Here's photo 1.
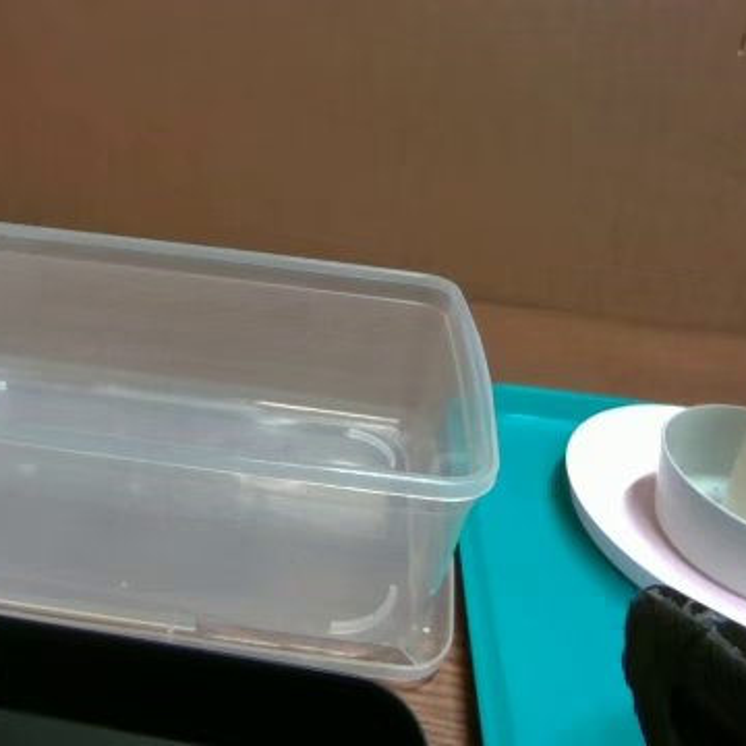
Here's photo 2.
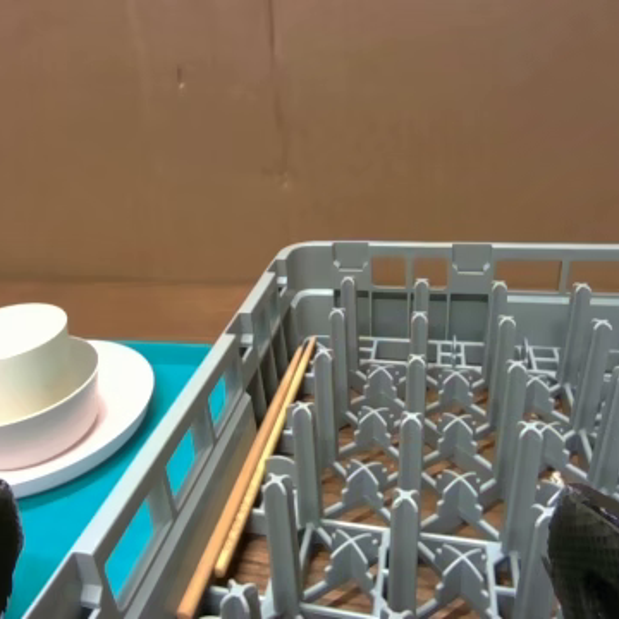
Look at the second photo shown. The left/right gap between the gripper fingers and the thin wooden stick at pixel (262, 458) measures 1.4 centimetres to the left.
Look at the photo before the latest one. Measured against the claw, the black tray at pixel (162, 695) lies left.
